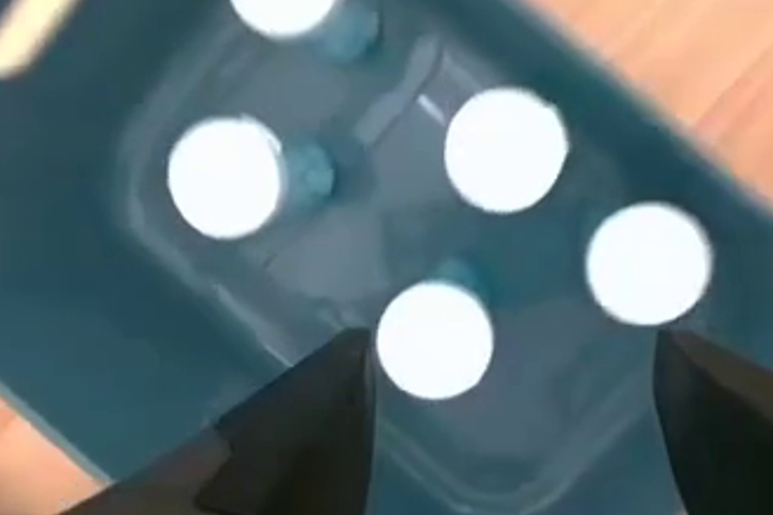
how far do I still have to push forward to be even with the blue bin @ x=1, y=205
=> around 8.9 cm
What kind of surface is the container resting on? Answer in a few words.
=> A light wood-look surface.
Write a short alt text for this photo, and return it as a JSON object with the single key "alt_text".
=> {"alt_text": "A robot gripper's dark fingers over a dark teal bin holding several objects with round white tops."}
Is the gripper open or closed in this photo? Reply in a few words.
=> It is open.
